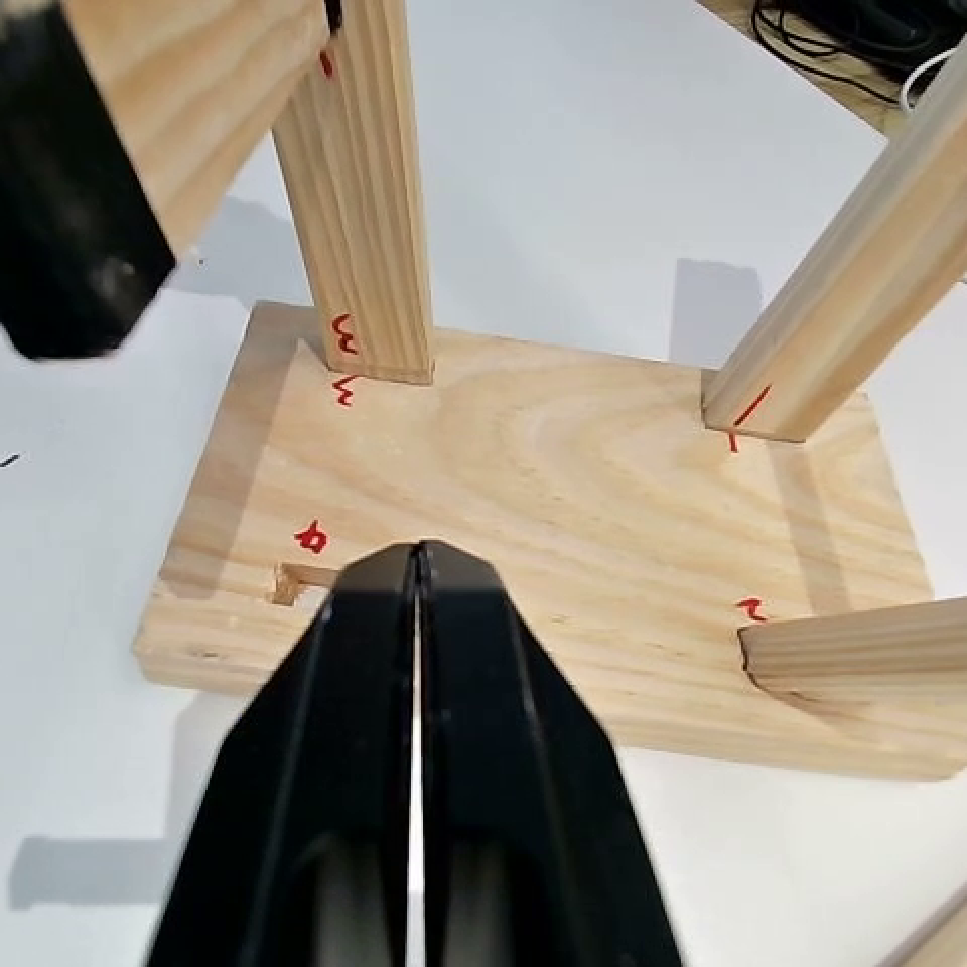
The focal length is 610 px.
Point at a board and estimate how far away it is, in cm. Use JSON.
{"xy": [581, 504], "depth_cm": 19.3}
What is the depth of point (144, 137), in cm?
7.5
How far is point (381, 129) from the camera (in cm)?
14.4
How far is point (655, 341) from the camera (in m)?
0.269
